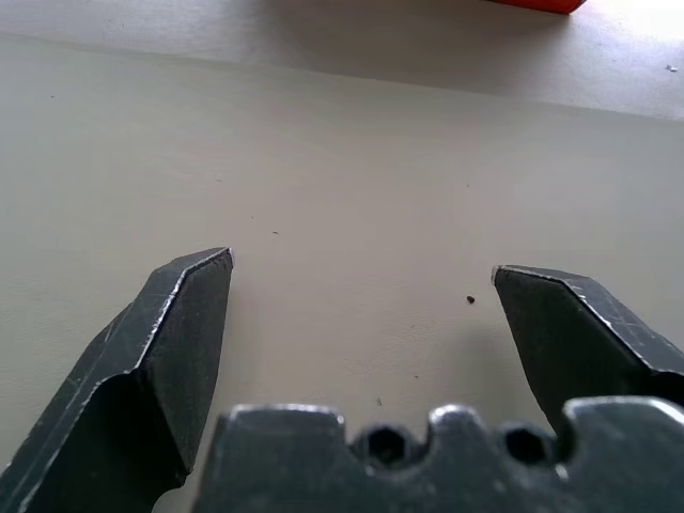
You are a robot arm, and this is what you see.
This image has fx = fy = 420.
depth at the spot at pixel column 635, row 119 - 18.5 centimetres.
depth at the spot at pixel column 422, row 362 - 10.1 centimetres.
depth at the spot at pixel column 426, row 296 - 11.1 centimetres.
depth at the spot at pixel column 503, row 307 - 9.4 centimetres.
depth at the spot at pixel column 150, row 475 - 6.2 centimetres.
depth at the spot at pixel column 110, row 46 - 16.0 centimetres.
